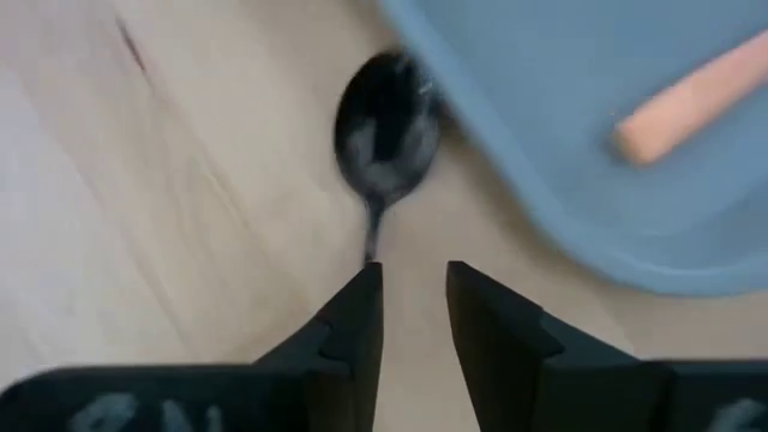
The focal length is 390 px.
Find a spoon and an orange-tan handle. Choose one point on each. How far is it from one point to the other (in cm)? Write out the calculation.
Spoon: at (385, 131), depth ~ 15.0 cm
Orange-tan handle: at (673, 115), depth ~ 15.1 cm
Gap in the image plane ~ 11.2 cm
Depth gap = 15.1 - 15.0 = 0.1 cm
Straight-line distance = sqrt(gap in the image plane**2 + depth gap**2) = sqrt(11.2**2 + 0.1**2) = 11.2 cm
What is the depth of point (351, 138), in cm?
15.2
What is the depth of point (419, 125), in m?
0.150
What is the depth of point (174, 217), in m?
0.155
